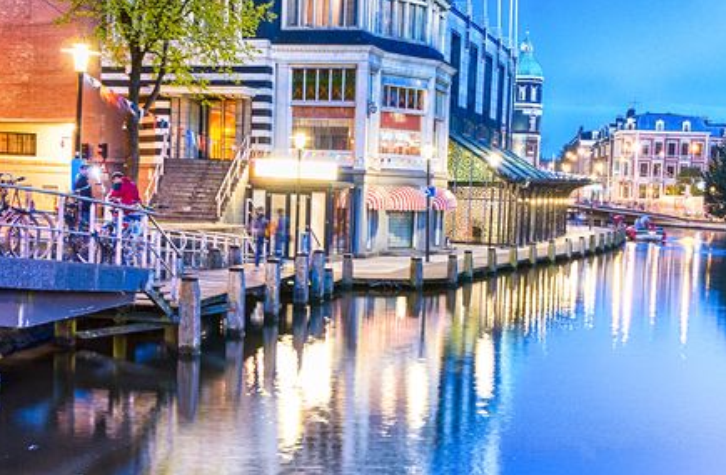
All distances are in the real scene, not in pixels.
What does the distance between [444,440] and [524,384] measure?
6.28 meters

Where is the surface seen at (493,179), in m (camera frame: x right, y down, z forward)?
(7.29, -3.24, 65.28)

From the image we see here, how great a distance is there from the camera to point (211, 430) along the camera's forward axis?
1902 cm

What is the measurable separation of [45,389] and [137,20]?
41.7 feet

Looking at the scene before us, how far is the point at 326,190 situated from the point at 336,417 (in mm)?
29636

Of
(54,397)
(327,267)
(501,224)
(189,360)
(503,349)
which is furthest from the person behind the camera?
(501,224)

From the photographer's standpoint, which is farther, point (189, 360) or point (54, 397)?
point (189, 360)

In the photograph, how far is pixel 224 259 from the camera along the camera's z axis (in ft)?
118

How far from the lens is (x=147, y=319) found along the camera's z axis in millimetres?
26693

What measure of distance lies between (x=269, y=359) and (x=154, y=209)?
17.3 metres

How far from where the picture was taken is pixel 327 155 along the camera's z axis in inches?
1985

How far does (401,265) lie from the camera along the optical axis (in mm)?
46964

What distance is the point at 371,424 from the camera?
20051 mm

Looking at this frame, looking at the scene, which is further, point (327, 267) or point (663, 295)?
point (663, 295)

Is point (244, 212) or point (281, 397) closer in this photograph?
point (281, 397)

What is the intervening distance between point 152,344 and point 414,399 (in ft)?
26.3

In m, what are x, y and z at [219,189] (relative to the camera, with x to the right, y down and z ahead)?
(-5.40, -1.79, 43.92)

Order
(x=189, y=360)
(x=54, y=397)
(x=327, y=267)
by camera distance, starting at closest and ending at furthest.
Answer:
(x=54, y=397) → (x=189, y=360) → (x=327, y=267)

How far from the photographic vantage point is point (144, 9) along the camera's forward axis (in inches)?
1229

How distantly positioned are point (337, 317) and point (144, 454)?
17.3 metres

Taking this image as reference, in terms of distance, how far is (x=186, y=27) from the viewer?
31.9 meters

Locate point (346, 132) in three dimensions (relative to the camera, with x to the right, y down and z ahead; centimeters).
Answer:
(-73, -457, 5116)

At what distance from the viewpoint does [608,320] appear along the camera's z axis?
1488 inches
